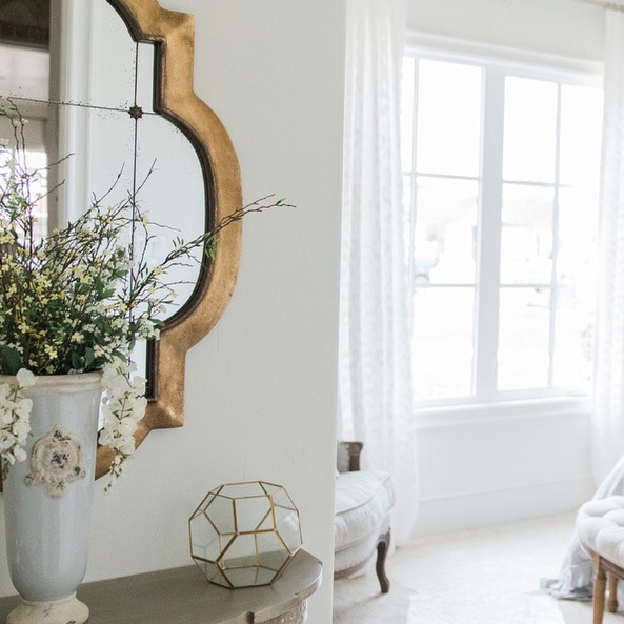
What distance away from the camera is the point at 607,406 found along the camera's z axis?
4.79m

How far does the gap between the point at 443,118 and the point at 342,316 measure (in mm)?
1253

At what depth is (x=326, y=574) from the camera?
1926 mm

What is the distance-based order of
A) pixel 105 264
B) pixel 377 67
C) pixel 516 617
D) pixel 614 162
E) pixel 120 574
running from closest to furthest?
pixel 105 264
pixel 120 574
pixel 516 617
pixel 377 67
pixel 614 162

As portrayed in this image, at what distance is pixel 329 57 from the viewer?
188cm

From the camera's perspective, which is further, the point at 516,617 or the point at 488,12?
the point at 488,12

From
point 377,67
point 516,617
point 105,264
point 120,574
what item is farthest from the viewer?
point 377,67

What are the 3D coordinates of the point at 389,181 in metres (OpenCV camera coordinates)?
(0.36, -0.61, 4.03)

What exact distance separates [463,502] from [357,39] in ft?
7.79

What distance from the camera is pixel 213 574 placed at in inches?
65.1

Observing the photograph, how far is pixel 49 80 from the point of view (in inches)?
62.5

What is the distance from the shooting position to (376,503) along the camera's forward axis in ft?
11.1

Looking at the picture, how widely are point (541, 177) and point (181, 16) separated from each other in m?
3.43

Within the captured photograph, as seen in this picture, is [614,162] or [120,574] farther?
[614,162]

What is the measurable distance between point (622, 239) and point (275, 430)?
3445mm

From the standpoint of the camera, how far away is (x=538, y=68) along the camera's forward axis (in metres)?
4.62

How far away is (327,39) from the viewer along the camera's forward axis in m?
1.88

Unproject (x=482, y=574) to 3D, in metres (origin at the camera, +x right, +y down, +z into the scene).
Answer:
(0.76, 1.16, 3.80)

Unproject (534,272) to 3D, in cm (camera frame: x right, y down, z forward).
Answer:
(124, -22, 480)

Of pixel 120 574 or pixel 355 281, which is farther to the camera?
pixel 355 281

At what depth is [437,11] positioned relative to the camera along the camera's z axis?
4.30 meters

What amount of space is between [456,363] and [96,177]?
10.6ft

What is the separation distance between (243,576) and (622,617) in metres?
2.29
